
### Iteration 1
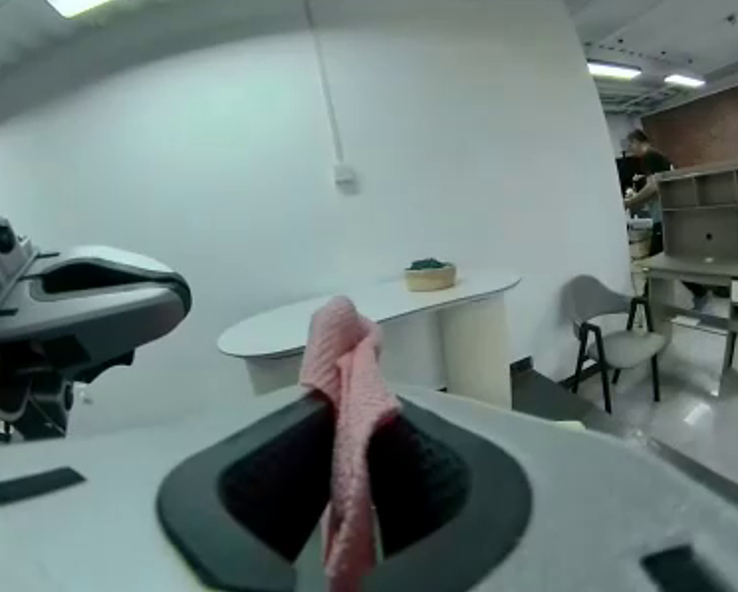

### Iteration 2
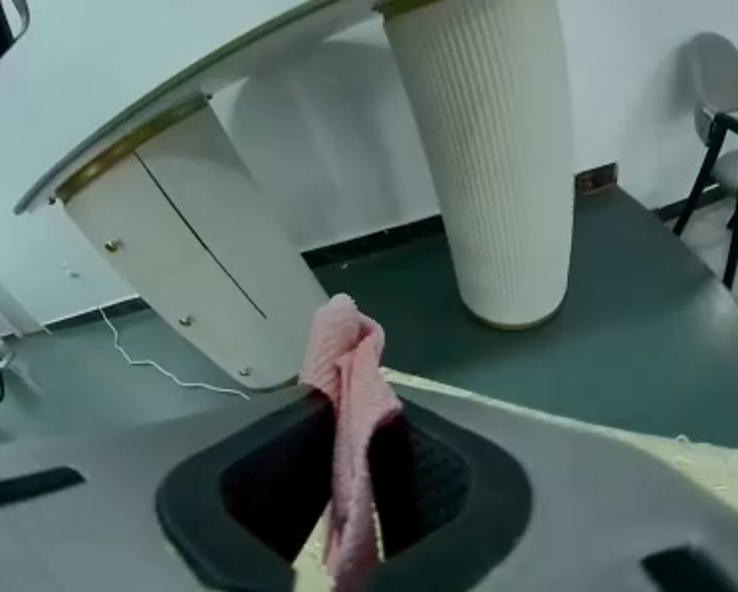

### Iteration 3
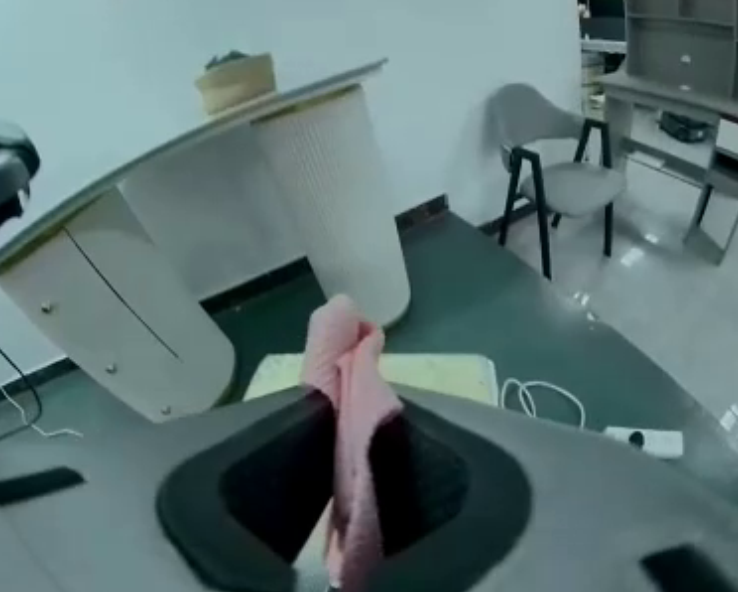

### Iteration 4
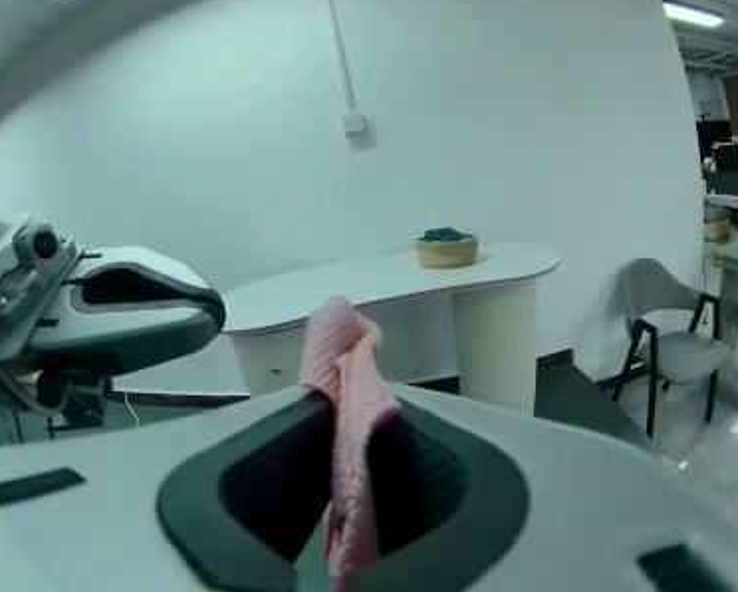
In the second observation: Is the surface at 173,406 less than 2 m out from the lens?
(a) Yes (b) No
a
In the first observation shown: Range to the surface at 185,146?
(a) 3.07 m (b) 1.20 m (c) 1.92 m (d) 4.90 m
b
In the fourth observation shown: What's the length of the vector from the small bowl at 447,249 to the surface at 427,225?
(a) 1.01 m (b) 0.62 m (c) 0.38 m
c
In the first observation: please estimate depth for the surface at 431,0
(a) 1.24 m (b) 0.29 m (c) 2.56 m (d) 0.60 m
a
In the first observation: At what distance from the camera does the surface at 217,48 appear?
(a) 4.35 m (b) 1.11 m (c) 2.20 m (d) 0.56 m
b
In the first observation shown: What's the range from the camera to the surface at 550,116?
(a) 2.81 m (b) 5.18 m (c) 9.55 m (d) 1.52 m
d
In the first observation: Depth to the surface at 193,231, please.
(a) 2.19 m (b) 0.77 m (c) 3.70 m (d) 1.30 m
d
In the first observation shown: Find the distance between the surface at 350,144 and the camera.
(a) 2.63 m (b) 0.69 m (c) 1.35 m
c
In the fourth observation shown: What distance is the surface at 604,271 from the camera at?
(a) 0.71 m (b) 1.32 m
b
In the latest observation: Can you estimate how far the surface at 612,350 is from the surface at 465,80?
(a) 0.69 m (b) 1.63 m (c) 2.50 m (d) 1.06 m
b
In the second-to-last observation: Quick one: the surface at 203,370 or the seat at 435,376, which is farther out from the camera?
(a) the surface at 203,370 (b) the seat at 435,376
a
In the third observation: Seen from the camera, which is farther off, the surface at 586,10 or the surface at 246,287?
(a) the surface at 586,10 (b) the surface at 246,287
a
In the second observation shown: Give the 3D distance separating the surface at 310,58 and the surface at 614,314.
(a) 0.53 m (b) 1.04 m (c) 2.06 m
b
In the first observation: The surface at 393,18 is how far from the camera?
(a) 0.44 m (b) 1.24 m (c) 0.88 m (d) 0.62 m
b
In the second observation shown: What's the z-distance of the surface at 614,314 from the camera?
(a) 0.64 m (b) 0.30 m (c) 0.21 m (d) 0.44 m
a
